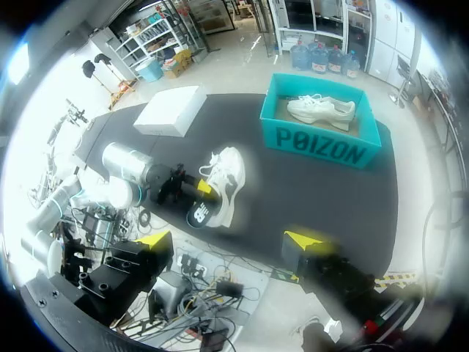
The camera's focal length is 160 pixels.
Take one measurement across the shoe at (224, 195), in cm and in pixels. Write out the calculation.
Real span ≈ 25.1 cm
Edges: (219, 153), (229, 226)
Apparent span = √((229 − 219)² + (226 − 153)²) = 74 px
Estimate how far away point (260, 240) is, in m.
0.455
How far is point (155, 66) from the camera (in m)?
2.710
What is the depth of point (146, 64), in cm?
258.8
